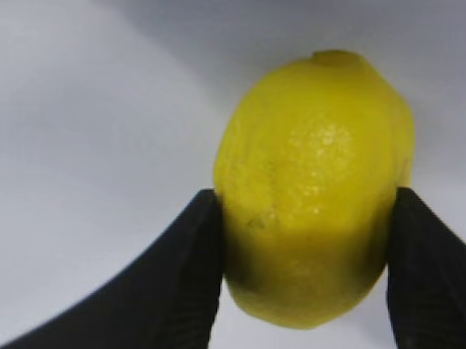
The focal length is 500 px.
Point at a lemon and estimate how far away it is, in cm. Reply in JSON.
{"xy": [316, 154], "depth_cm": 10.8}
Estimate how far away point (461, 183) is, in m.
0.156
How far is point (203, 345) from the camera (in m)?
0.095
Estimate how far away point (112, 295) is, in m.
0.075
